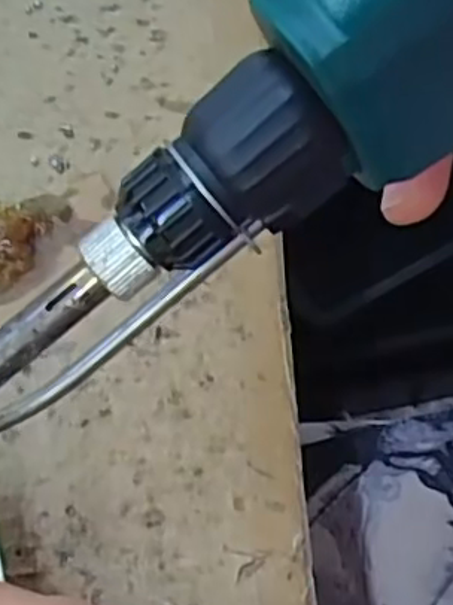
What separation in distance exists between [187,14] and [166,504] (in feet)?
0.537

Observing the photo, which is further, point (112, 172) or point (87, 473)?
point (112, 172)

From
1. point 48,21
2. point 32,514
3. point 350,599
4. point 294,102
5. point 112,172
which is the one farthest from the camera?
point 350,599

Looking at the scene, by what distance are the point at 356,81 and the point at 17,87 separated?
0.542ft

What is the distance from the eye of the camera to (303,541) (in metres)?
0.196

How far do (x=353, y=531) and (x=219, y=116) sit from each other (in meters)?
0.270

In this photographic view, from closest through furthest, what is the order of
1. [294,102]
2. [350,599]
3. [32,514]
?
[294,102]
[32,514]
[350,599]

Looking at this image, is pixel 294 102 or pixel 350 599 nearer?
pixel 294 102

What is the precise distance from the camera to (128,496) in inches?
7.91

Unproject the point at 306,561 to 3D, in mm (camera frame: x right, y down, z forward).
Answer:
(18, 59, 194)

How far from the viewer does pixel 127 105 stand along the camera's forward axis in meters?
0.264

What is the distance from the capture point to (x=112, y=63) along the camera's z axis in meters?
0.273

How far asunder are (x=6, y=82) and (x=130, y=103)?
3.9cm

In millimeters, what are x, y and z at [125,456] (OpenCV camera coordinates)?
(-24, 37, 206)

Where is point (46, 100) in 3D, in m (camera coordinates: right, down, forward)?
(-0.054, -0.061, 0.266)

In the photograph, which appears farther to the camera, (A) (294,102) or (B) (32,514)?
(B) (32,514)

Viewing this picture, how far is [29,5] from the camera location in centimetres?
28.7

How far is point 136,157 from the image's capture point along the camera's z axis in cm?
25.4

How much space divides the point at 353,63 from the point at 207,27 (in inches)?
6.48

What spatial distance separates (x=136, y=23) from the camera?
28.2cm

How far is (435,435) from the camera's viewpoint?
0.415m

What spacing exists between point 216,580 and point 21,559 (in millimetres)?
44

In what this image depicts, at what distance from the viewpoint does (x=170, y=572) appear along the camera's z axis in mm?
192
